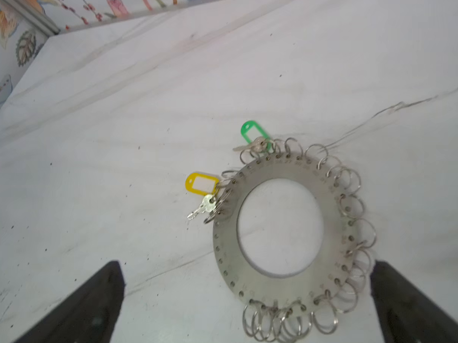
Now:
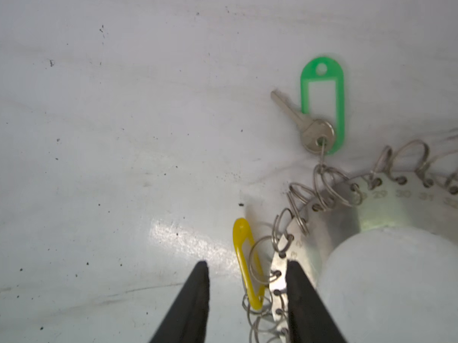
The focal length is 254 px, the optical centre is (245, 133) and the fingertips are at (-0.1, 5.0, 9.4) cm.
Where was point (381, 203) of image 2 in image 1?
[271, 167]
